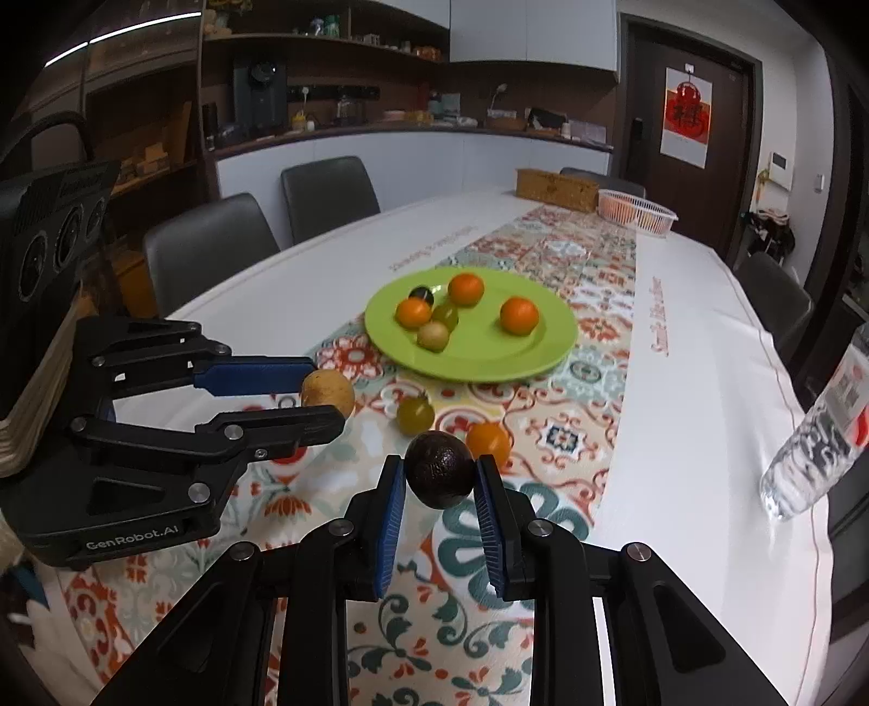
Would an on-camera flash light the tan round fruit near [324, 385] more strongly than the green fruit near [414, 415]?
yes

If a ripple spread out evenly in all directions from the camera, which object would it pass second, the tan round fruit near [324, 385] or the green fruit near [414, 415]?
the green fruit

